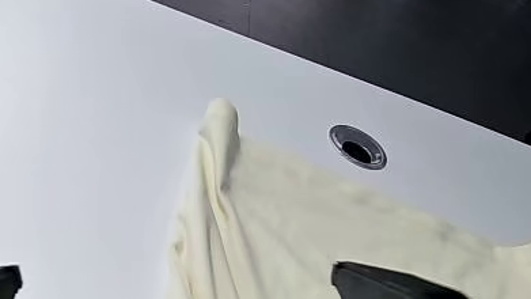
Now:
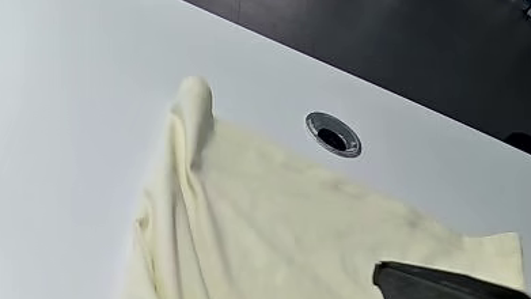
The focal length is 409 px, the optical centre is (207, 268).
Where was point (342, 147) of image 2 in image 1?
[367, 159]
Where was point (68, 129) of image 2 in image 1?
[103, 158]
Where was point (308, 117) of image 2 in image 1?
[332, 130]
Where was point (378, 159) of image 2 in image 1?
[402, 170]
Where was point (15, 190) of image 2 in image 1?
[58, 221]
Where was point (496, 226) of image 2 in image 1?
[526, 233]
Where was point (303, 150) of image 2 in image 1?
[329, 164]
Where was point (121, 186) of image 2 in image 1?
[156, 212]
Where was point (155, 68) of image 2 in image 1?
[180, 91]
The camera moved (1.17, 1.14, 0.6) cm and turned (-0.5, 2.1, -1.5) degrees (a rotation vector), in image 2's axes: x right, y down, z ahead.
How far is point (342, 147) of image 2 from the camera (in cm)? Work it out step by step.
Match in image 1: (367, 159)
Lens distortion: small
With the camera's turn undone = (367, 159) rotated by (0.5, -2.1, 1.5) degrees = (353, 161)
Shift in y = 161 - 147 = 14 px
Pixels from centre = 161 - 268 = -107 px
Depth = (focal length × move down - pixels from centre × move ahead) / shift = (409 × 1.14 - (-107) × 0.6) / 14 = (466.26 - (-64.2)) / 14 = 530.46 / 14 = 37.9 cm
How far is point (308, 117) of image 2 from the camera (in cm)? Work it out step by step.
Match in image 1: (332, 130)
Lens distortion: small
With the camera's turn undone = (332, 130) rotated by (0.5, -2.1, 1.5) degrees = (320, 131)
Shift in y = 131 - 117 = 14 px
Pixels from centre = 131 - 268 = -137 px
Depth = (focal length × move down - pixels from centre × move ahead) / shift = (409 × 1.14 - (-137) × 0.6) / 14 = (466.26 - (-82.2)) / 14 = 548.46 / 14 = 39.2 cm
